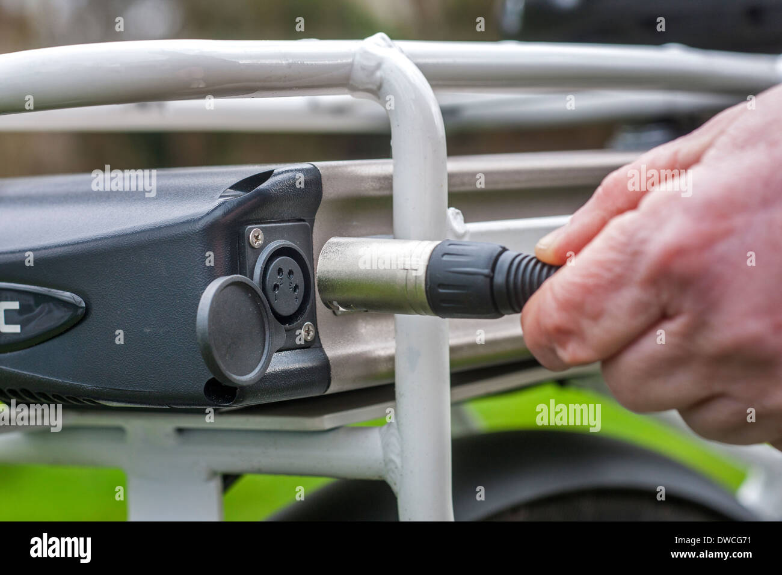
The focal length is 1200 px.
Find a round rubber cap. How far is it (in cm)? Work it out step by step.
Location: (235, 330)
Opposite edges: (227, 275), (243, 385)
Size in the image = sqrt((243 - 227)**2 + (385 - 275)**2) = 111 px
Real size ~ 2.6 cm
Depth = focal length * real size / size in the image = 1200 * 2.6 / 111 = 28.1 cm
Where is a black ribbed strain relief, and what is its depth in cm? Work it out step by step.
Location: (518, 280)
Opposite edges: (497, 308), (536, 258)
Size in the image = sqrt((536 - 497)**2 + (308 - 258)**2) = 63 px
Real size ~ 1.5 cm
Depth = focal length * real size / size in the image = 1200 * 1.5 / 63 = 28.6 cm
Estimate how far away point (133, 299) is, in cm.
30.2
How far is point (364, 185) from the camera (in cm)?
33.0
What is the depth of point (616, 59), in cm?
38.9
